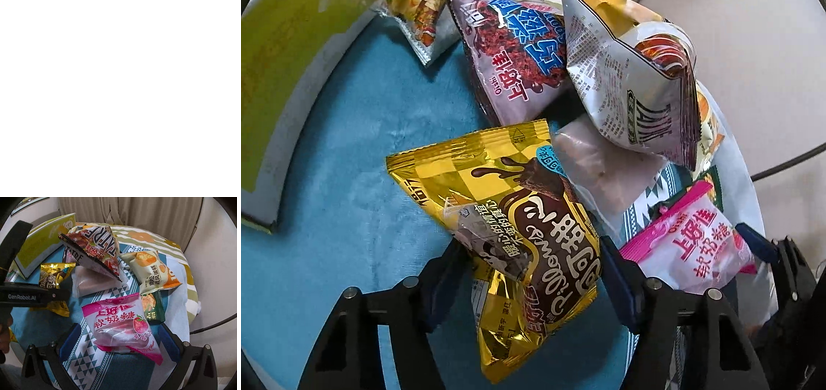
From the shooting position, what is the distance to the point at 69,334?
3.02 inches

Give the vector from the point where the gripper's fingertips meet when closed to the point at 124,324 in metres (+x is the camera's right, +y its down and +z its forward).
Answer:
(0.005, -0.008, -0.033)

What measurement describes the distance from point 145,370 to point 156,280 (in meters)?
0.149

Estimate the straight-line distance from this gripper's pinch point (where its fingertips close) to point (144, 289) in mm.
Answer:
72

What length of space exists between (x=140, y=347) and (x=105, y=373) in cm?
7.7

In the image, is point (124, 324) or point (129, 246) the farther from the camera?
point (129, 246)

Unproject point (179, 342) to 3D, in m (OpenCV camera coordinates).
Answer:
(0.058, 0.042, 0.065)

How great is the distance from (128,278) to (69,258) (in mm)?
137

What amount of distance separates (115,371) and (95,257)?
169 mm

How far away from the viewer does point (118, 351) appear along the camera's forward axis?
4.09 inches

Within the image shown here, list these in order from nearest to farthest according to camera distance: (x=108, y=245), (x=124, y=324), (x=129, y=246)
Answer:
(x=124, y=324) → (x=108, y=245) → (x=129, y=246)

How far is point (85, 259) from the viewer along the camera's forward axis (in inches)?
4.74

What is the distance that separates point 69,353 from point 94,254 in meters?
0.129

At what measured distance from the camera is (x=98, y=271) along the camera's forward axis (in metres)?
0.141

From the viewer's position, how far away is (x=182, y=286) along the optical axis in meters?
0.152

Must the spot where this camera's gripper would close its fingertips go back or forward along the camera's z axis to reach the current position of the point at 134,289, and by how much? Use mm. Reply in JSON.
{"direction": "forward", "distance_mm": 52}

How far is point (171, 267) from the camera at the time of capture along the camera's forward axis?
0.220 m

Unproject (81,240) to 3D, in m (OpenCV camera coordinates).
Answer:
(-0.053, -0.082, 0.102)

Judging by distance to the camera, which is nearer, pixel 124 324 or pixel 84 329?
pixel 124 324

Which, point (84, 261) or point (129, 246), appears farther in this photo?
point (129, 246)

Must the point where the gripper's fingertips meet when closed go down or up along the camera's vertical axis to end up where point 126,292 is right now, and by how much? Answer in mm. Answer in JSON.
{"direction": "up", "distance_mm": 48}

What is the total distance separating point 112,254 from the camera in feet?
0.432

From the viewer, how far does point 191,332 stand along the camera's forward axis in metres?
0.349

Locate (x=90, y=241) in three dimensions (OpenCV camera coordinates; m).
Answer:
(-0.041, -0.084, 0.110)

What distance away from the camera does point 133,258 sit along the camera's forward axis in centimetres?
17.5

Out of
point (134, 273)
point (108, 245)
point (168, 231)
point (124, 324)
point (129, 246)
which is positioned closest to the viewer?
point (124, 324)

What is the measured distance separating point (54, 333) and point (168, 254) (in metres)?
0.846
